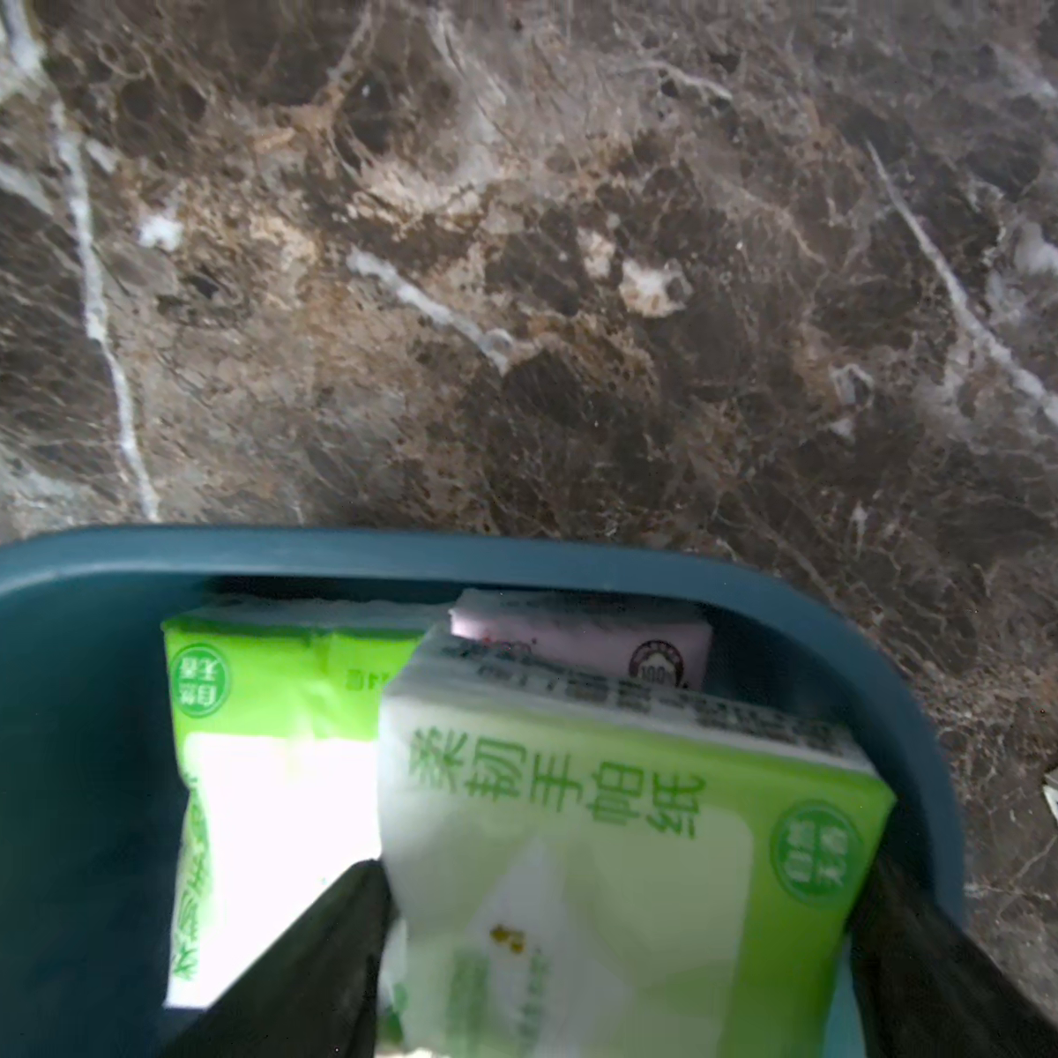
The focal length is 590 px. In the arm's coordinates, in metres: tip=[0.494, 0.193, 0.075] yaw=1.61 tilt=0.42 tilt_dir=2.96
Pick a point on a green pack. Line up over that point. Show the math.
Green pack: pixel (632, 835)
Where the gripper would land: (618, 879)
Gap right in the image ≈ 0.001 m
Gap up in the image ≈ 0.014 m
Image right, in the arm's axes = (cos(yaw), sin(yaw)) = (cos(1.61), sin(1.61)) = (-0.039, 0.999)
Image up, in the arm's axes = (-sin(yaw), cos(yaw)) = (-0.999, -0.039)
Move = gap right × image right + gap up × image up = 0.001 × (-0.039, 0.999) + 0.014 × (-0.999, -0.039) = (-0.014, 0.000) m
Target = tip + move = (0.494, 0.193) + (-0.014, 0.000) = (0.480, 0.193) m
Distance to move = √((-0.014)² + 0.000²) = 0.014 m
Lined up before moving (within 0.02 m)? 0.014 < 0.02, so yes
